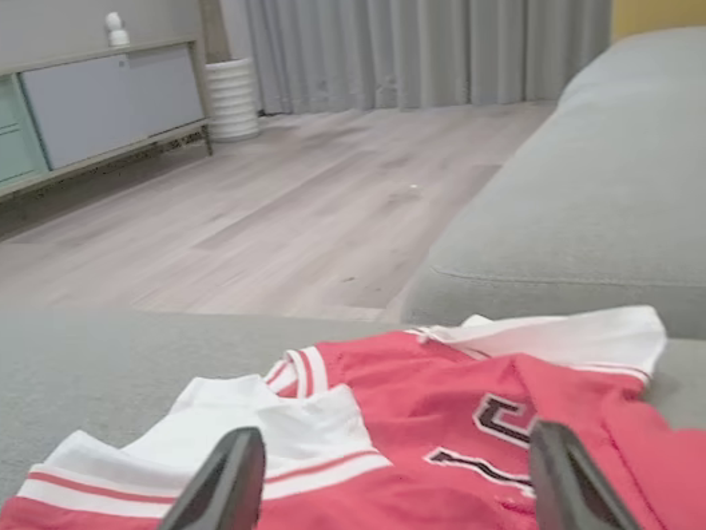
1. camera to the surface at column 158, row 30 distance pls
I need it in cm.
~350.1cm
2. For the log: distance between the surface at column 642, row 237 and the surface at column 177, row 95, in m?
~2.749m
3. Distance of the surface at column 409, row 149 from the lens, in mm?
~2875mm
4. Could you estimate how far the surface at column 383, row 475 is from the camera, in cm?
~24.1cm
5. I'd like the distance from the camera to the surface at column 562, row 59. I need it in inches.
~141.3in
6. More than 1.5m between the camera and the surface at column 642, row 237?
no
